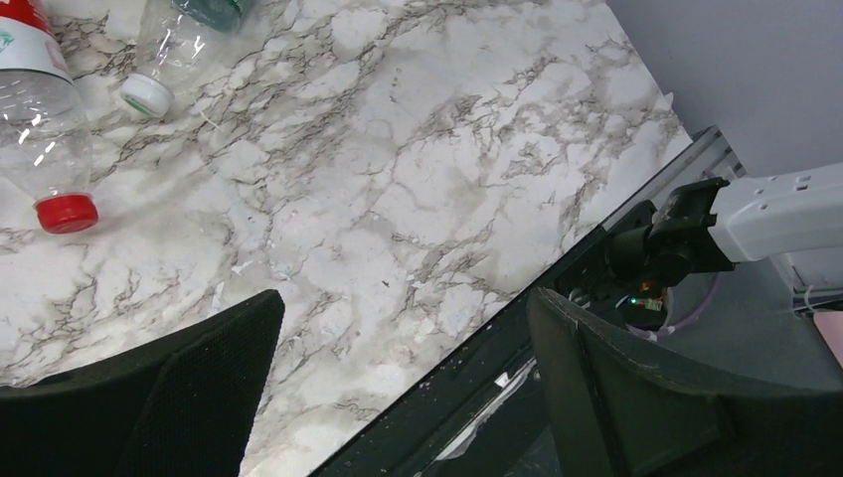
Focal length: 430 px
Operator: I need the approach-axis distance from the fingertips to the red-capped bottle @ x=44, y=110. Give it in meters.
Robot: 0.180 m
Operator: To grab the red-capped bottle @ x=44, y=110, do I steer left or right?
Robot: Left
